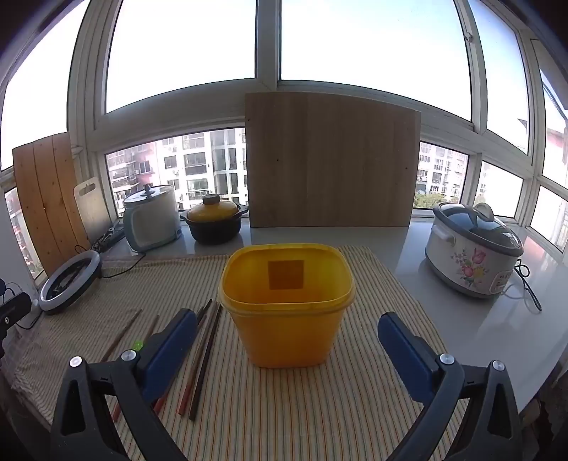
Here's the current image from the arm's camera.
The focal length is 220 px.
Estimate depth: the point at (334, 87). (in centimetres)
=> 54.4 cm
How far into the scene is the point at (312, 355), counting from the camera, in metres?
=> 0.254 m
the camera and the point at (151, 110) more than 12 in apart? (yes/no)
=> Yes
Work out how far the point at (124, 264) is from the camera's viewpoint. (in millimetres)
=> 476 mm
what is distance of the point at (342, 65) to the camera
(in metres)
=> 0.520 m
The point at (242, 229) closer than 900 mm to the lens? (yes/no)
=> Yes
